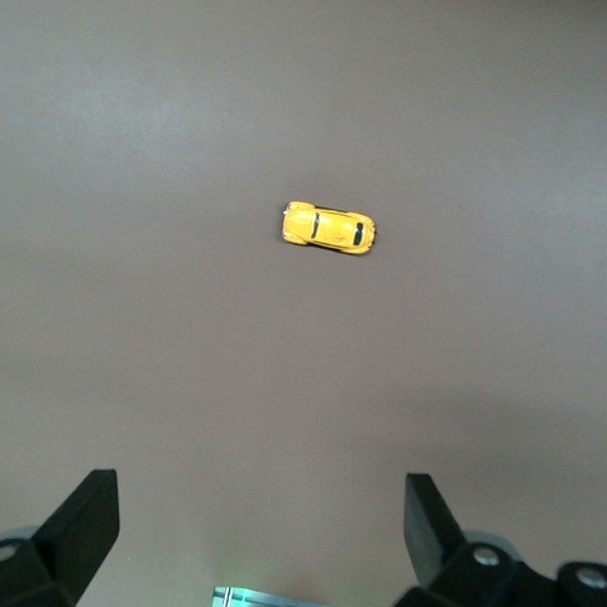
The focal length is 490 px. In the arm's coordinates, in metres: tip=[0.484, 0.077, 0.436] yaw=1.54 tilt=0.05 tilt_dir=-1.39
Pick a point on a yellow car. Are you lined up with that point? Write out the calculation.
Yellow car: at (340, 230)
Where the gripper would land: (301, 308)
Error right in the image ≈ 0.046 m
Error up in the image ≈ 0.093 m
Image right, in the arm's axes = (cos(yaw), sin(yaw)) = (cos(1.54), sin(1.54)) = (0.031, 1.000)
Image up, in the arm's axes = (-sin(yaw), cos(yaw)) = (-1.000, 0.031)
Move = error right × image right + error up × image up = 0.046 × (0.031, 1.000) + 0.093 × (-1.000, 0.031) = (-0.092, 0.049) m
Goal = tip + move = (0.484, 0.077) + (-0.092, 0.049) = (0.392, 0.126) m
Distance to move = √((-0.092)² + 0.049²) = 0.104 m
Lined up (within 0.02 m)? 0.104 ≥ 0.02, so no
